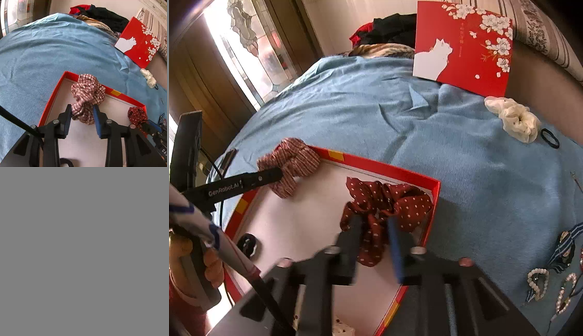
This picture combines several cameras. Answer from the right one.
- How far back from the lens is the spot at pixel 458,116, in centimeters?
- approx. 23.6 centimeters
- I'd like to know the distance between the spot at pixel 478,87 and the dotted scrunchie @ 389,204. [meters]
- approx. 0.332 meters
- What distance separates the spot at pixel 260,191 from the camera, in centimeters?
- approx. 21.9 centimeters
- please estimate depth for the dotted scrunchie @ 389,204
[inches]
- approx. 5.7 inches
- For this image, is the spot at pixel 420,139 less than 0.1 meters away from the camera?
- no
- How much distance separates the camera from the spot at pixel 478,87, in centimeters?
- approx. 25.1 centimeters
